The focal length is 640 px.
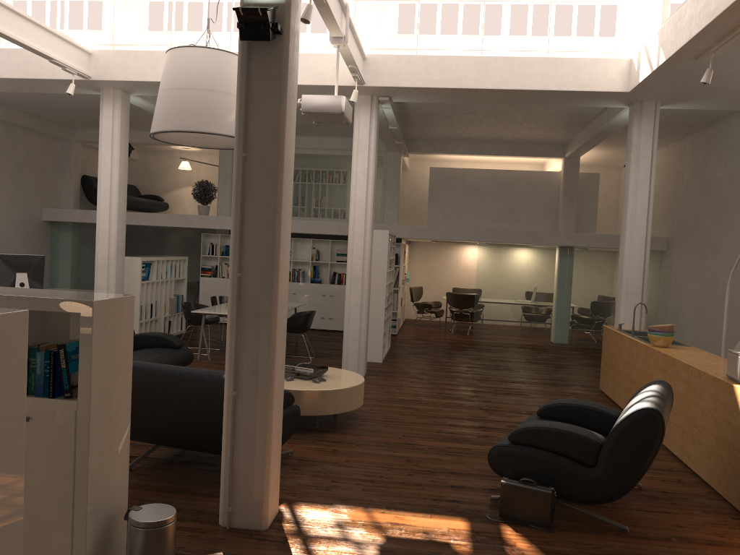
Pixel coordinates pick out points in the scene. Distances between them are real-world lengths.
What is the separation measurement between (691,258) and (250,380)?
12435 mm

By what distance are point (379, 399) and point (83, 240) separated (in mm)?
12079

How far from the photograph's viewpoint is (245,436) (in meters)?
5.16

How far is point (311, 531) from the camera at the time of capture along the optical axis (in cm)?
522

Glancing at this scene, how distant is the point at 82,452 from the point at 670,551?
4543 mm

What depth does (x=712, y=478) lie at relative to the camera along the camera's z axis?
262 inches

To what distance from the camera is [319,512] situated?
5.60 metres

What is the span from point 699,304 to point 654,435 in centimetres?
984

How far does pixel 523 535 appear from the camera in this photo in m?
5.34

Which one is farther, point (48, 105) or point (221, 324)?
point (221, 324)

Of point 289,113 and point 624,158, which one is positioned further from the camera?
point 624,158

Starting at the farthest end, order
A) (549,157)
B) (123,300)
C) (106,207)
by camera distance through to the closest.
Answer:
1. (549,157)
2. (106,207)
3. (123,300)

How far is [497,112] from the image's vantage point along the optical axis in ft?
44.5

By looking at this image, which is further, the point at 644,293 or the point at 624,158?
the point at 624,158

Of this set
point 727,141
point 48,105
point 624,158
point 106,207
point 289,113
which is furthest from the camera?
point 624,158

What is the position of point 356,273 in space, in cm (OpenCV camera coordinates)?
(-24, -7, 1136)

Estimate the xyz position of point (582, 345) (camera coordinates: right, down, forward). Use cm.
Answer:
(554, 178, 1674)

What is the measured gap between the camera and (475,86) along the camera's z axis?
33.9 ft

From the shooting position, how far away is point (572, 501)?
562 centimetres

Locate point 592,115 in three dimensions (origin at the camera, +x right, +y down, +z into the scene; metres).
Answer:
(4.64, -3.39, 13.38)

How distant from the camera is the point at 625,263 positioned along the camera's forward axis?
35.8 ft

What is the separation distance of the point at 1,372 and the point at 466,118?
12.5m

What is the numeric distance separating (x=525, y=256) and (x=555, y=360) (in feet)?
11.1
